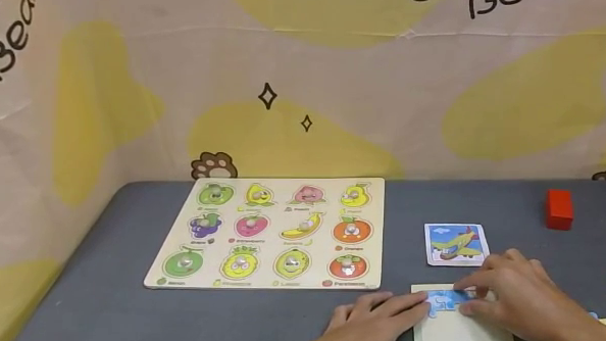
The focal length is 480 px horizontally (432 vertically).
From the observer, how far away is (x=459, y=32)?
1.896ft

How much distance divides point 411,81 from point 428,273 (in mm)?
283

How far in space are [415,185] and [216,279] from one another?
1.091ft

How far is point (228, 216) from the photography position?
73.7cm

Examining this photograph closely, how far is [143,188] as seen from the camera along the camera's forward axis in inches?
32.26

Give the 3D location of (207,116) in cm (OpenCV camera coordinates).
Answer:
(-13.6, -8.8, 73.6)

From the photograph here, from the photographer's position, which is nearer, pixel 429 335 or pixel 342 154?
pixel 429 335

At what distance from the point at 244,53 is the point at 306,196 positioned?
0.249 meters

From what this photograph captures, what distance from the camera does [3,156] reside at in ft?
1.806

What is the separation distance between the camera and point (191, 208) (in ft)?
2.501

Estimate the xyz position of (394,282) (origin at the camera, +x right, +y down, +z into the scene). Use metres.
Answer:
(0.116, 0.157, 0.598)

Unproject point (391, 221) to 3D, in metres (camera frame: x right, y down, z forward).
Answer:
(0.128, 0.082, 0.684)

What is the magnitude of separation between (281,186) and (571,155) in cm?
45.7

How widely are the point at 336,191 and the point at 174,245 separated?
0.244m

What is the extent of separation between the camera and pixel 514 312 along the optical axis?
456 mm

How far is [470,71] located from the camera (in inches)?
24.16

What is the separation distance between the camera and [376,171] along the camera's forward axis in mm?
747

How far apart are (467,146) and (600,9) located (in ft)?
0.857

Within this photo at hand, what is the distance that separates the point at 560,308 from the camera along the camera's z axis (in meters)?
0.435
